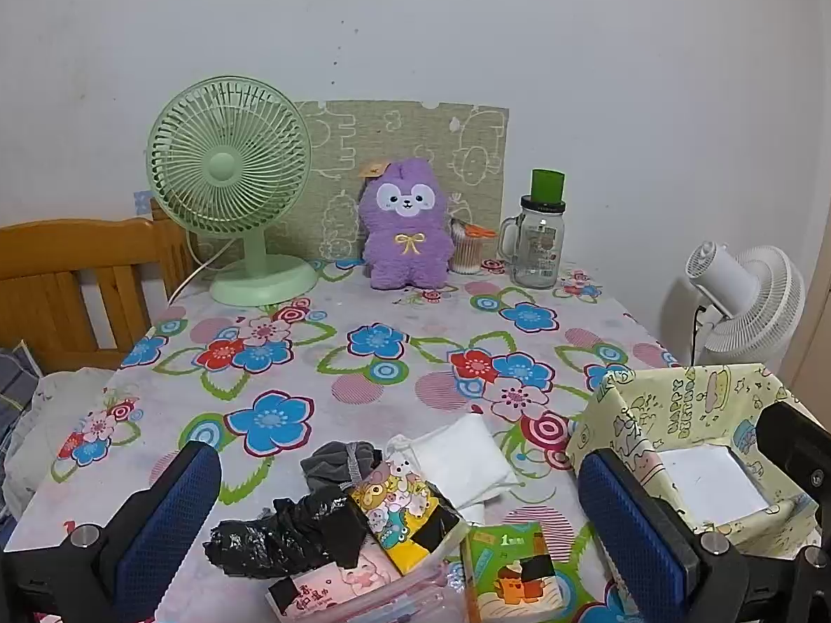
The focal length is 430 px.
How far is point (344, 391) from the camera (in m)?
0.430
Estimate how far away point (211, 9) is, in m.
0.537
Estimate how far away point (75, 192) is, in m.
0.645
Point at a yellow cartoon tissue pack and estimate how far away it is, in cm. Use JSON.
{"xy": [414, 523], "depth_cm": 25.2}
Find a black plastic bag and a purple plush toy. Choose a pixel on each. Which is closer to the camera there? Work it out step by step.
Black plastic bag: pixel (320, 529), depth ≈ 24.1 cm
Purple plush toy: pixel (402, 206), depth ≈ 64.0 cm
Compare the depths: 24.1 < 64.0
Closer to the camera: black plastic bag
